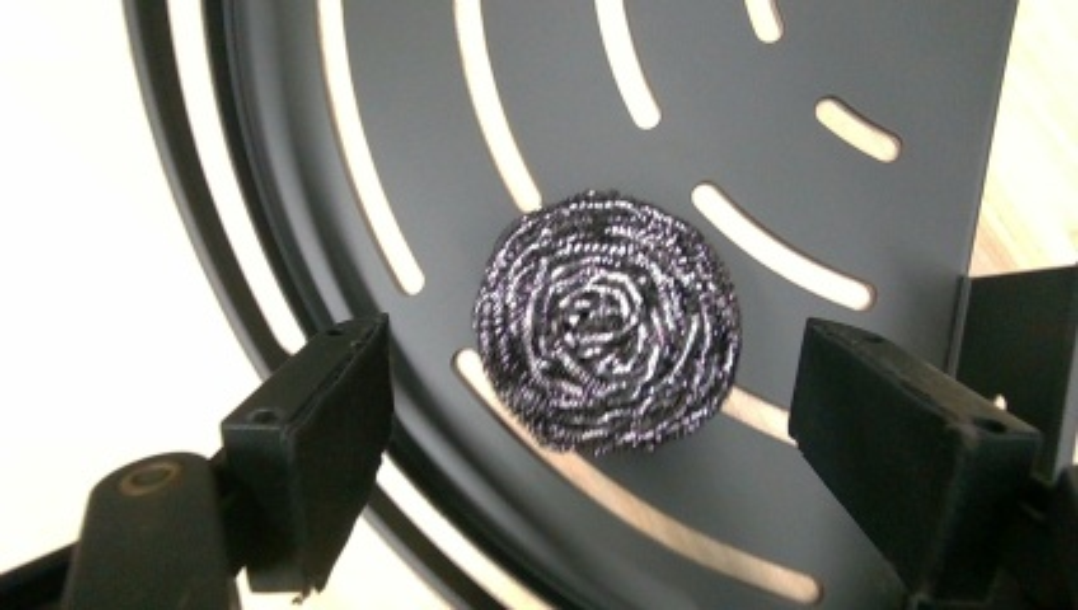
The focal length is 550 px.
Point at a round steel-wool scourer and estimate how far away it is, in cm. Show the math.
Pixel: (608, 316)
Edges: (564, 203), (652, 449)
Size in pixels = √((652 - 564)² + (449 - 203)²) = 261 px
Physical size ≈ 5.7 cm
Distance = focal length · physical size / size in pixels = 550 · 5.7 / 261 = 12.0 cm
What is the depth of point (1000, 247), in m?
0.148
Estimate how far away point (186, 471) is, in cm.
6.2
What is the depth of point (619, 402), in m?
0.116
